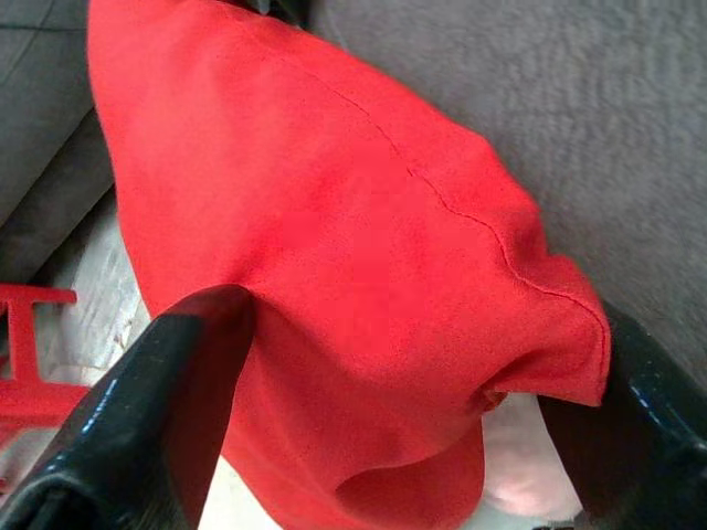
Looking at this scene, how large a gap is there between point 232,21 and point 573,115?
0.126 meters

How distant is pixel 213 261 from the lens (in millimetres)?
114

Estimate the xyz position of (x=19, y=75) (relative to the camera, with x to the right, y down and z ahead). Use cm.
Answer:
(-49.2, -27.1, 66.1)

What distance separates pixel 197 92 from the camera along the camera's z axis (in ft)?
0.463

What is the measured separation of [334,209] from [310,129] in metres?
0.024

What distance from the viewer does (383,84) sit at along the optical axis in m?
0.122

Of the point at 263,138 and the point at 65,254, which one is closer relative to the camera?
the point at 263,138

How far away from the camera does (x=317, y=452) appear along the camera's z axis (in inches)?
4.11

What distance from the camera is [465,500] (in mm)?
151

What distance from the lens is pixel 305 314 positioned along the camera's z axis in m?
0.093

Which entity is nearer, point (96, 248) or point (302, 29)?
point (302, 29)

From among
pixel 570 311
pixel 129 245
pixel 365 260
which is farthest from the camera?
pixel 129 245

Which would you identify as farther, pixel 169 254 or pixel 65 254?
pixel 65 254

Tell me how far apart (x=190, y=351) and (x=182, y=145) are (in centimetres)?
8.5

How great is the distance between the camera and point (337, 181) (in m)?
0.101

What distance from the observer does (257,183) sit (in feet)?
0.356

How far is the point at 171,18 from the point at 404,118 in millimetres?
134

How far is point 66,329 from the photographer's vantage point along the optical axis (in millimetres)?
953

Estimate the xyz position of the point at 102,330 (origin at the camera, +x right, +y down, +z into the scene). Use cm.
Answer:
(-50.2, 14.3, 89.3)

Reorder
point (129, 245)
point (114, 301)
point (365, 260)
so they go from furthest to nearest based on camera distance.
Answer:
point (114, 301) > point (129, 245) > point (365, 260)

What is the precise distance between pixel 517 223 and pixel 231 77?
0.328 ft

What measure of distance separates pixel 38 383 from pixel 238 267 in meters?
0.918

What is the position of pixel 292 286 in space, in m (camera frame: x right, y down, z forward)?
(-0.013, 0.006, 0.096)
